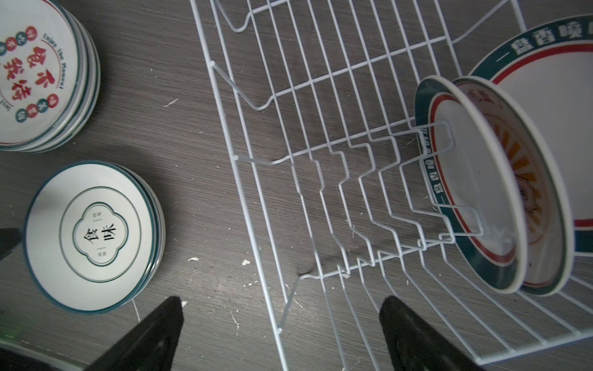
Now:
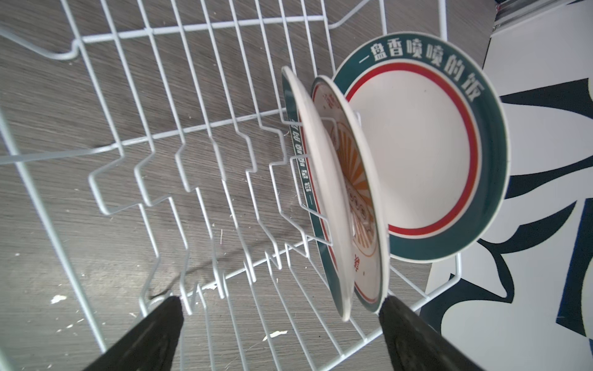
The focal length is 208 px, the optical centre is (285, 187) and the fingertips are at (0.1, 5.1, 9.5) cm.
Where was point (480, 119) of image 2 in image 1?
out of view
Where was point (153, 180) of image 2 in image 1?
[304, 183]
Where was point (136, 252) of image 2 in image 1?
[291, 236]
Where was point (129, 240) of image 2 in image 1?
[288, 226]
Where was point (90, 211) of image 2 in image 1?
[267, 203]
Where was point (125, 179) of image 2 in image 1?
[287, 182]
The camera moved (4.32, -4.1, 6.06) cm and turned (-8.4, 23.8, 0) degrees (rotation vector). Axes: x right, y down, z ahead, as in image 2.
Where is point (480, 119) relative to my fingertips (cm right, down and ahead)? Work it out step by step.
In image 1: out of view, so can't triangulate
Depth by eye ≈ 12.0 cm
Right of the camera ≈ 11.3 cm
Down from the camera ≈ -3.7 cm
From the fingertips = (right, down, depth) − fingertips = (11.3, -3.7, 12.0) − (0.1, 5.1, 9.5) = (11.2, -8.8, 2.5) cm
Would closing now pinch that exact spot? no
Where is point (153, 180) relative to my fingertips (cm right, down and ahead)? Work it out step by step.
In image 1: (304, 183)
Lens distortion: small
Corrected for the turn = (304, 183) rotated by (8.4, -23.8, 0) degrees = (215, 151)
Disparity in x = 215 − 153 = 62 px
Pixels from centre = 215 − 285 = -70 px
Depth = (focal length × move right − pixels from centre × move ahead) / disparity = (208 × 4.32 − (-70) × 6.06) / 62 = (898.56 − (-424.2)) / 62 = 1322.76 / 62 = 21.3 cm
Right of the camera = (x − centre x) × depth / focal length = (153 − 285) × 21.3 / 208 = -13.5 cm
Down from the camera = (y − centre y) × depth / focal length = (180 − 187) × 21.3 / 208 = -0.7 cm
From the fingertips = (right, down, depth) − fingertips = (-13.5, -0.7, 21.3) − (0.1, 5.1, 9.5) = (-13.6, -5.8, 11.8) cm
Would closing now pinch that exact spot? no
